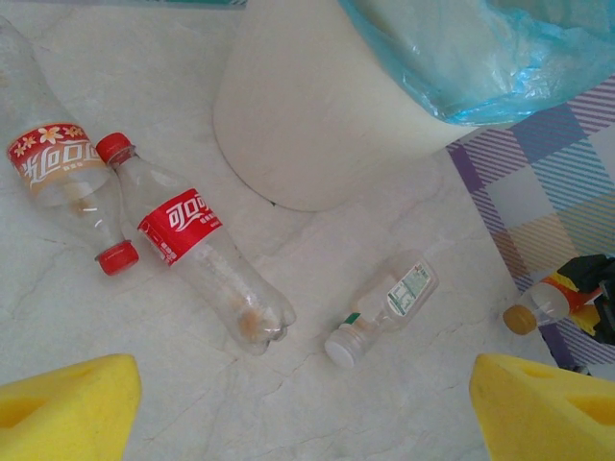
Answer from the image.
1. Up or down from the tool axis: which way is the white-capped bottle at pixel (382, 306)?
down
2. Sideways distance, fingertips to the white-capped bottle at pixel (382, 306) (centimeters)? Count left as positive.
-9
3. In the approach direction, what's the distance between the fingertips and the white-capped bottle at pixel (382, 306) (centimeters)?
27
